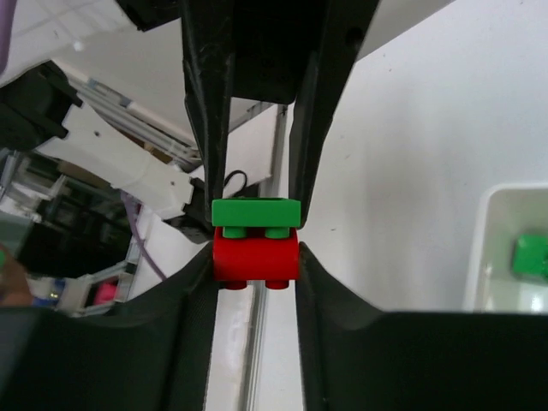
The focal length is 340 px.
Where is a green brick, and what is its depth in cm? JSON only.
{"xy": [265, 213], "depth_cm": 12.2}
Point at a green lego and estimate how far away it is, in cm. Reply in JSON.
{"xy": [529, 261], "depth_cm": 26.2}
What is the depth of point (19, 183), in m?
2.566
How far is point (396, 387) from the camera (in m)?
0.038
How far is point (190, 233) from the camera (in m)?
0.540
